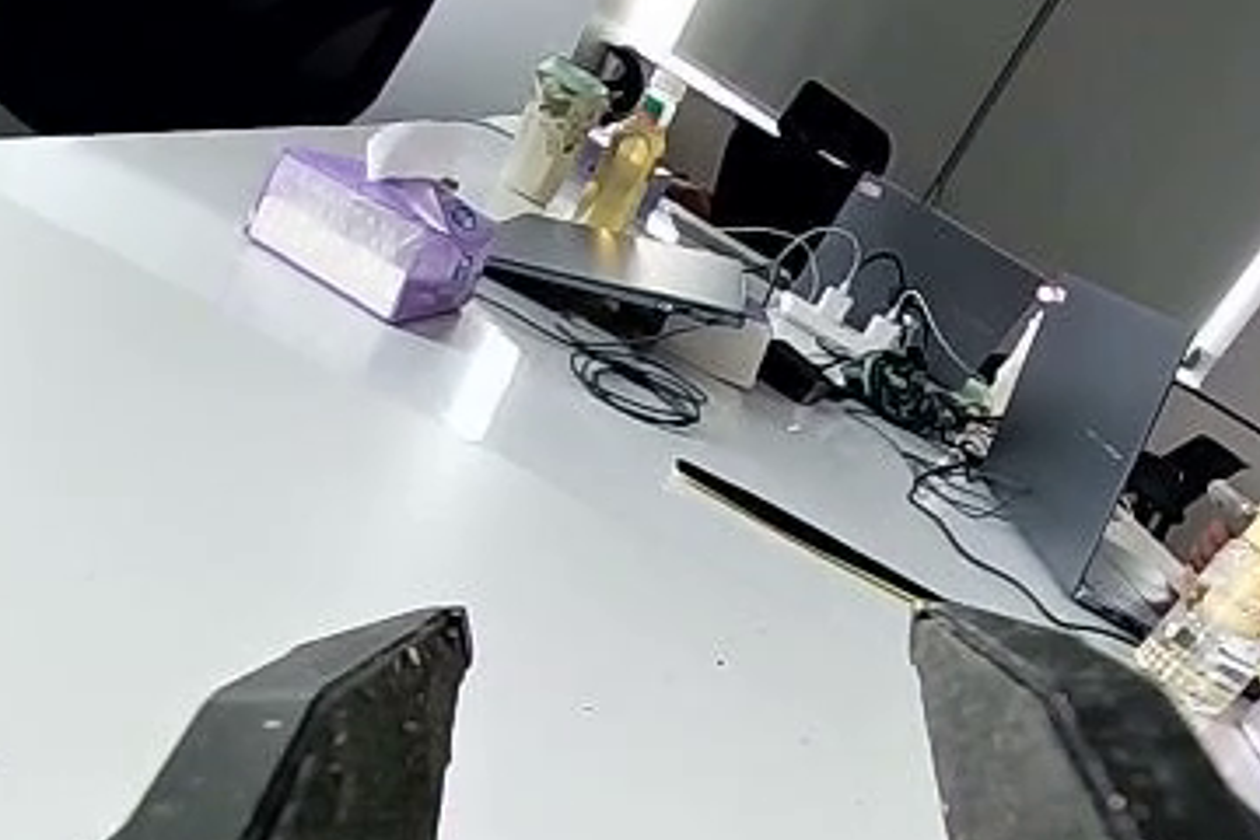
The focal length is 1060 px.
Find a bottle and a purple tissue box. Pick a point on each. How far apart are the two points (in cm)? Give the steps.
Bottle: at (1237, 635), depth ≈ 77.3 cm
Purple tissue box: at (397, 250), depth ≈ 59.2 cm
Offset in the image plane ≈ 60.9 cm
Depth offset = 77.3 - 59.2 = 18.1 cm
Distance = √(offset in the image plane² + depth offset²) = √(60.9² + 18.1²) = 63.5 cm
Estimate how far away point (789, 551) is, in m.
0.631
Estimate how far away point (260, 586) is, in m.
0.331
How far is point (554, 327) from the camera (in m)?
0.794
